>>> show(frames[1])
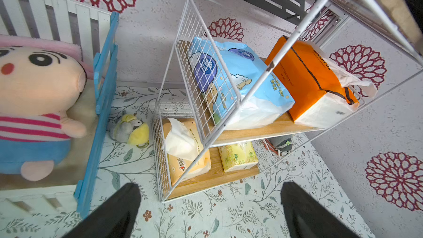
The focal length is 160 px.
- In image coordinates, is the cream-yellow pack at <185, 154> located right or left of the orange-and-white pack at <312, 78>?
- left
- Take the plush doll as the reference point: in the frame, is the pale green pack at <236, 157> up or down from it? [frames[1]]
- down
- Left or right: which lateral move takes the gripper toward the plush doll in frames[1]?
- left
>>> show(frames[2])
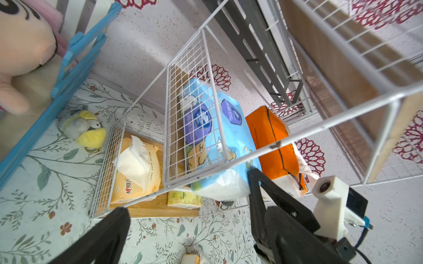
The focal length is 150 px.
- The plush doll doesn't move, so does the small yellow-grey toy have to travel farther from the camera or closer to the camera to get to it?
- closer
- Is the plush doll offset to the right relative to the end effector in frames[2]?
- no
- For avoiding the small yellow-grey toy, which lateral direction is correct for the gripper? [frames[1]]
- right
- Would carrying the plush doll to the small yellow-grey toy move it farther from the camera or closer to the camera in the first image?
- farther
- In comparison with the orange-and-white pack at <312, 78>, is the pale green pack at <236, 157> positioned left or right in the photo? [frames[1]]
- left
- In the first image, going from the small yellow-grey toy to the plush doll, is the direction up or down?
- up
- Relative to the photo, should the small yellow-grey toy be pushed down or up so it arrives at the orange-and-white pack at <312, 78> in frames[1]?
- up
